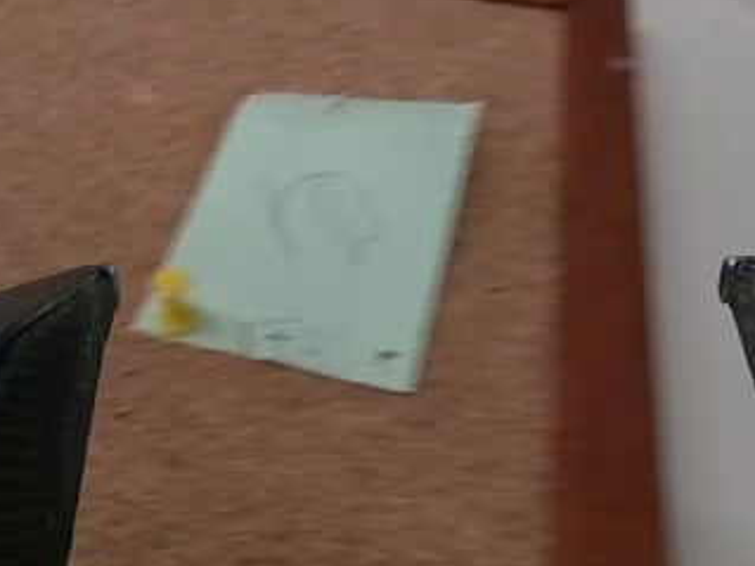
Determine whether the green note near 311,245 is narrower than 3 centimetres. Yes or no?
No.

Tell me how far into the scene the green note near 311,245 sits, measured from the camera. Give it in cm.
That's 18 centimetres.

